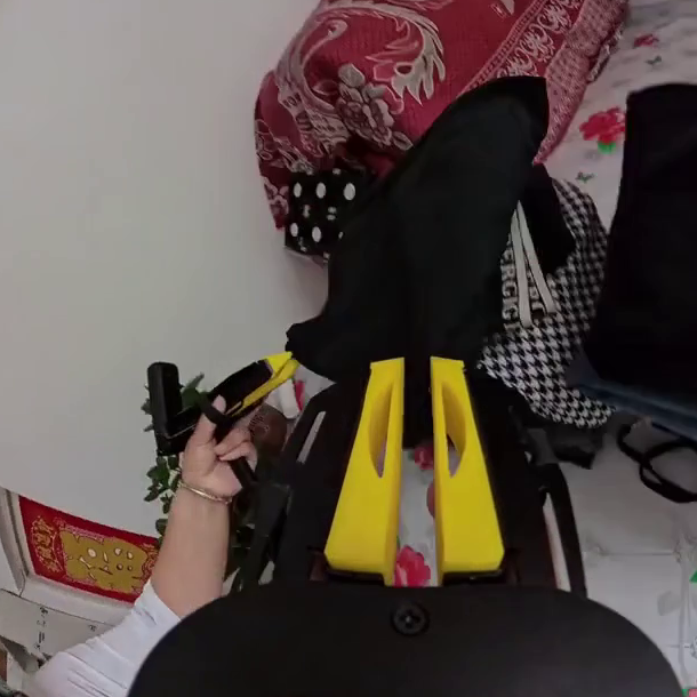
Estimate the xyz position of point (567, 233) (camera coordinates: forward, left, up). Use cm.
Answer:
(23.2, -18.9, 10.7)

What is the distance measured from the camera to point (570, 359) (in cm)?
22.2

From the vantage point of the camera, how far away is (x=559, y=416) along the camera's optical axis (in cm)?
25.0

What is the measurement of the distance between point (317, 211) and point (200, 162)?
42.7cm

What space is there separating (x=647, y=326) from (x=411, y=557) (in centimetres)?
48.0

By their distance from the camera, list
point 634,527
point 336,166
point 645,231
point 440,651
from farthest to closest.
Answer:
point 336,166, point 634,527, point 645,231, point 440,651

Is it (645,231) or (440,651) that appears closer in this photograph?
(440,651)

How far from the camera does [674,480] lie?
0.652ft

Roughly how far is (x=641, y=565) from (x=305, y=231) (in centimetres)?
84.4

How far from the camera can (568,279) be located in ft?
0.735

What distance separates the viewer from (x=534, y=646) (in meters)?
0.031

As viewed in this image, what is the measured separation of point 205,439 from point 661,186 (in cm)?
43.4

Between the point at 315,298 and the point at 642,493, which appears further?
the point at 315,298

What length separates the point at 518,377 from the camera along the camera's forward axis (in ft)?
0.819

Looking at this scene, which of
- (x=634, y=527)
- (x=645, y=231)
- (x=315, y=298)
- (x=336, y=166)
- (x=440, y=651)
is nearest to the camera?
(x=440, y=651)

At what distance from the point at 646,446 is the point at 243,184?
1050mm

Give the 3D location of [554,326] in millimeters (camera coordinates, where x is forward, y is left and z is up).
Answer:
(229, -168, 21)

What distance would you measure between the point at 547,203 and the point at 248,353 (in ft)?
2.947

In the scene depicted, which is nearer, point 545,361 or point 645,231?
point 645,231

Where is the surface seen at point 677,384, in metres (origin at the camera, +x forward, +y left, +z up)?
(0.132, -0.206, -0.019)

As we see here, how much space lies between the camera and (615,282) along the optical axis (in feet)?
0.557

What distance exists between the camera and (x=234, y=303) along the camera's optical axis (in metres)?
0.931

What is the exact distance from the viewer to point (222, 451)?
0.980ft
